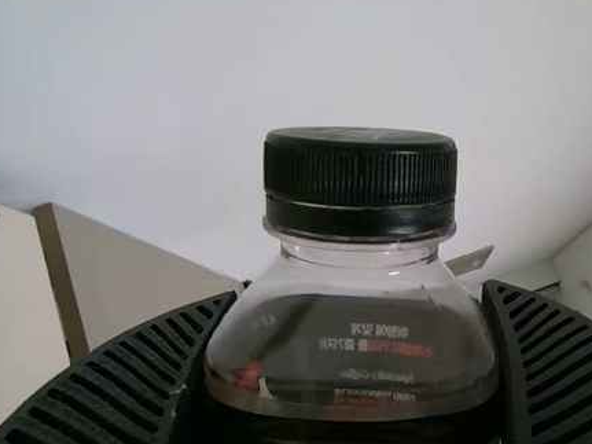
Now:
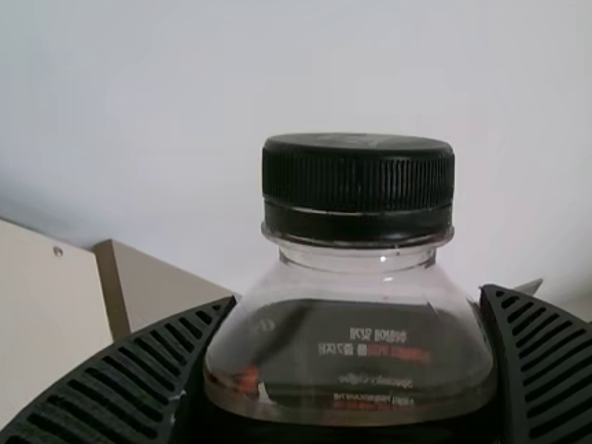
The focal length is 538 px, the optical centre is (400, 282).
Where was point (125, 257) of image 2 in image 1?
[67, 222]
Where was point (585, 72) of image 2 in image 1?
[520, 41]
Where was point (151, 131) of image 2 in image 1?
[87, 94]
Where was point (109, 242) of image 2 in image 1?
[49, 206]
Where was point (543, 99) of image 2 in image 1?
[480, 67]
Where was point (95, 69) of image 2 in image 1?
[23, 29]
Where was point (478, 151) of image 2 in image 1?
[420, 118]
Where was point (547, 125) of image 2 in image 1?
[486, 93]
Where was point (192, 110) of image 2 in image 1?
[129, 73]
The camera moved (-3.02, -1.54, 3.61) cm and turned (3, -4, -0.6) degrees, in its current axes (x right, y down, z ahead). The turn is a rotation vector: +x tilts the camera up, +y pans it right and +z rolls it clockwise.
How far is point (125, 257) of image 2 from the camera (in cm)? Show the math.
Same point in image 1: (67, 222)
Lens distortion: small
Corrected for the turn = (67, 222) rotated by (-3, 4, 0.6) degrees = (119, 249)
Disparity in y = 249 - 257 = -8 px, too small to triangulate
Depth ≈ 85.7 cm
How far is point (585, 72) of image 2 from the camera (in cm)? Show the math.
Same point in image 1: (520, 41)
Lens distortion: small
Corrected for the turn = (520, 41) rotated by (-3, 4, 0.6) degrees = (559, 72)
Disparity in x = 559 - 585 = -26 px
Pixels from centre = 559 - 400 = 159 px
Depth = (focal length × move right - pixels from centre × move ahead) / disparity = (538 × (-3.02) - 159 × 3.61) / (-26) = (-1624.76 - 573.99) / (-26) = -2198.75 / (-26) = 84.6 cm
